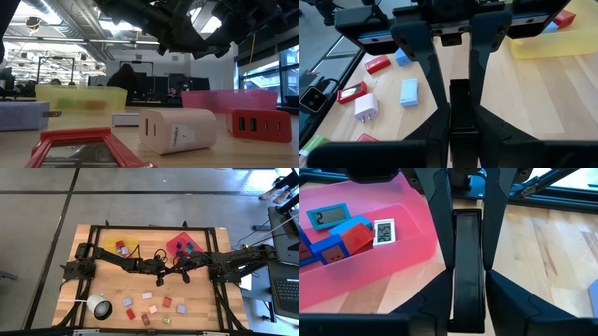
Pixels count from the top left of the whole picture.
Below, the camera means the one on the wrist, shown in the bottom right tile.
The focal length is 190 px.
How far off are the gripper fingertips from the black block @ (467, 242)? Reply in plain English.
Distance from the claw tips to the black block @ (467, 242) is estimated at 2.3 centimetres.
